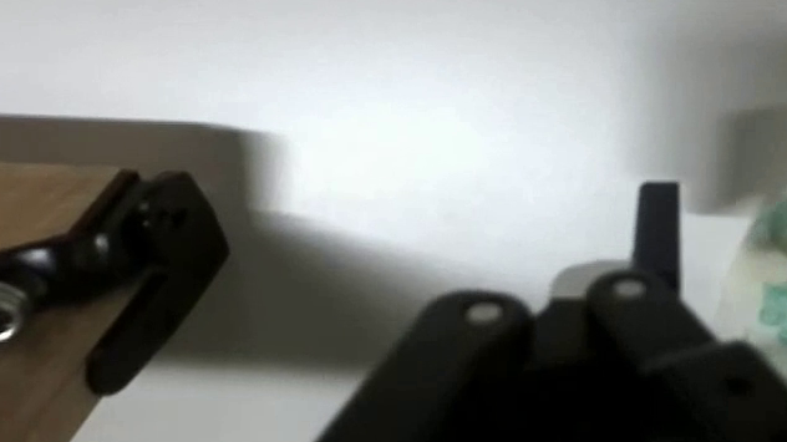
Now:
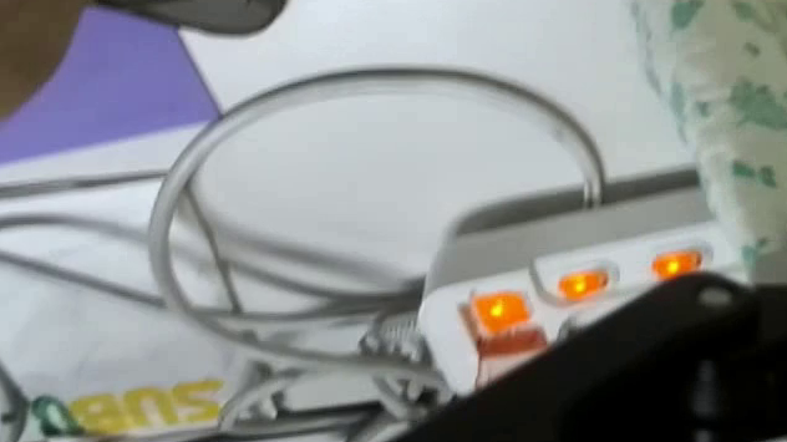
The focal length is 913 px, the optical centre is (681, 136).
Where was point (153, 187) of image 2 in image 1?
out of view
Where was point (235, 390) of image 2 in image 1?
out of view
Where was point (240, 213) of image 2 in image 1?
out of view
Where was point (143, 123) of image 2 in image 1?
out of view
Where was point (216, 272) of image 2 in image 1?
out of view
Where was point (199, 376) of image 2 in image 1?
out of view
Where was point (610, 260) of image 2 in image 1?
out of view
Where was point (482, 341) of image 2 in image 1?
out of view
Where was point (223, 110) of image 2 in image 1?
out of view
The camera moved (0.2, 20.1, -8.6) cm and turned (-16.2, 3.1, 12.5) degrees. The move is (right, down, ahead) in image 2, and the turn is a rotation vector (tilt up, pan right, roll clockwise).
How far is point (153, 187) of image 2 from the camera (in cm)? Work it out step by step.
Same point in image 1: out of view, so can't triangulate
Depth ≈ 42.0 cm
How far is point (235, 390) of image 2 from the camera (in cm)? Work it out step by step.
Same point in image 1: out of view, so can't triangulate
Depth ≈ 47.4 cm
